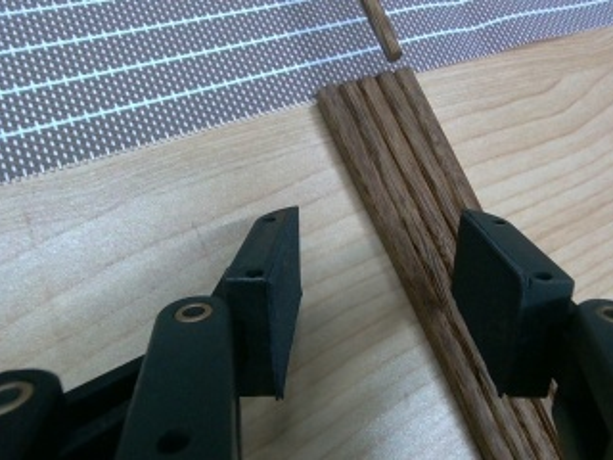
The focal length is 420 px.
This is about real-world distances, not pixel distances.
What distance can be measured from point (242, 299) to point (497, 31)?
149 mm

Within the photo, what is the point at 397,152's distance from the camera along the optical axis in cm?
12.5

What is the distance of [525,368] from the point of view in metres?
0.073

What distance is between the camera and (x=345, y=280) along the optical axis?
11.5cm

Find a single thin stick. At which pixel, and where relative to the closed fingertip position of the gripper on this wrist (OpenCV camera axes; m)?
(380, 29), offset (0.007, -0.077, 0.030)

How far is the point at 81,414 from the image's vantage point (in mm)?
65

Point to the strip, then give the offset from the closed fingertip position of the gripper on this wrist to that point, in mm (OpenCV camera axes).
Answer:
(405, 183), offset (11, -22, 11)

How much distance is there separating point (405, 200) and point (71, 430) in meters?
0.093

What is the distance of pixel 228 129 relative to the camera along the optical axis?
124 mm

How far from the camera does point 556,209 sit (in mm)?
135

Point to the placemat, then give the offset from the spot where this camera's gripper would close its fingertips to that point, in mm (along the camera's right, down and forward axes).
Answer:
[129,87], offset (-69, -48, 10)

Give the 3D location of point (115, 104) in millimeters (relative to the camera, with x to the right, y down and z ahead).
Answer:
(-53, -35, 120)

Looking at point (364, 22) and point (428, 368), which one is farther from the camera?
point (364, 22)

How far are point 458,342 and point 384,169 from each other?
0.053 metres

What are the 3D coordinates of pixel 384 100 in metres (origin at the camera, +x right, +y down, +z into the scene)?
(0.025, -0.041, 0.130)

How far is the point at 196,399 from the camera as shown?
0.055 meters

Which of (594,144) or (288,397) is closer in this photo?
(288,397)

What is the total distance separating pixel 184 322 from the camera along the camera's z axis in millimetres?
70

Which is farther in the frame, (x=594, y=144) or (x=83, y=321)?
(x=594, y=144)

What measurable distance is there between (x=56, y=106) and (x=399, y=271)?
10.4cm
